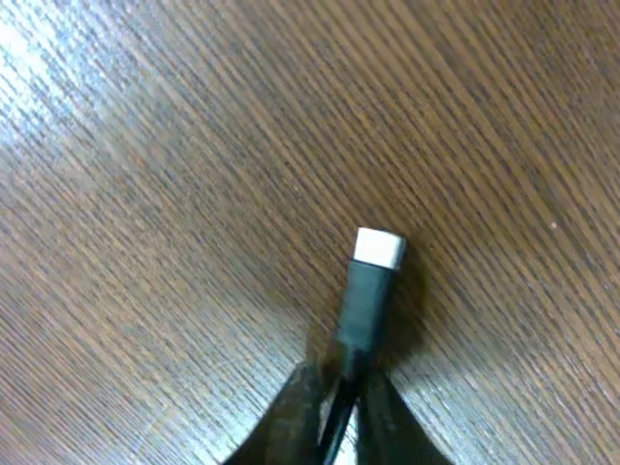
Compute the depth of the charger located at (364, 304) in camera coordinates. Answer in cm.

8.8

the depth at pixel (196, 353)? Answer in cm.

10.3

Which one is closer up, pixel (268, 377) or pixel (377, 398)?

pixel (377, 398)

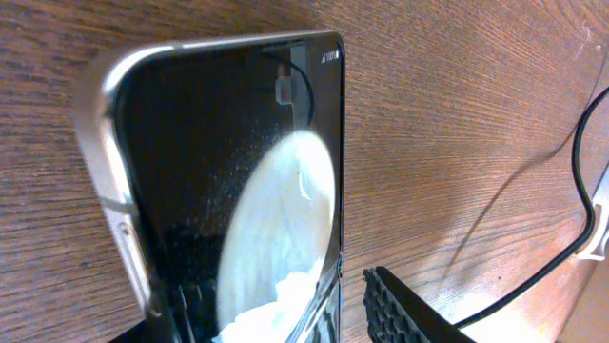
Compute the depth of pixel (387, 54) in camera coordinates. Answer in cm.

10.8

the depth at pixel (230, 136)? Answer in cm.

7.1

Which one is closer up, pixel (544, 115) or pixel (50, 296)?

pixel (50, 296)

